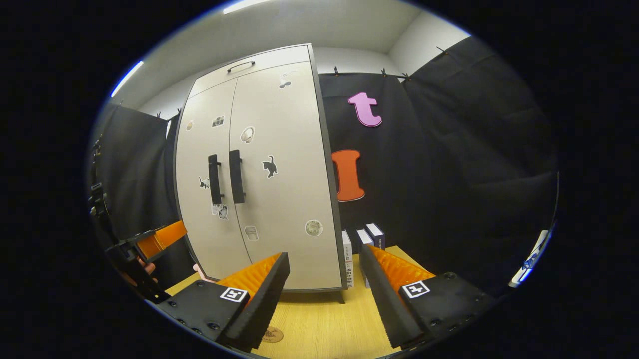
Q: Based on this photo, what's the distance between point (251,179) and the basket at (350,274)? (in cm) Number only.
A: Not in this picture.
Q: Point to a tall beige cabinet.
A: (279,199)
